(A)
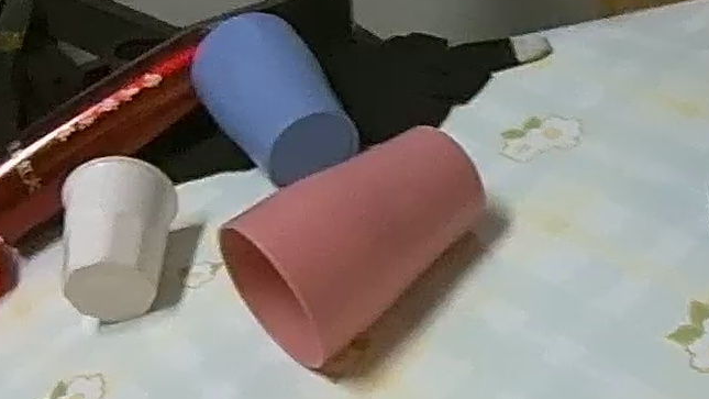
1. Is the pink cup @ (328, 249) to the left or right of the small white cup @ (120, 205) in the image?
right
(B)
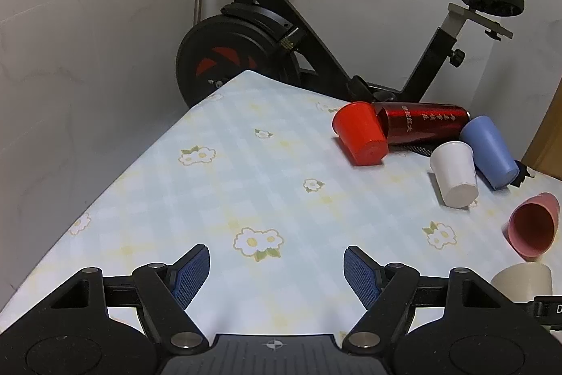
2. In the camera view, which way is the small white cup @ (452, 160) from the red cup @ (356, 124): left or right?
right
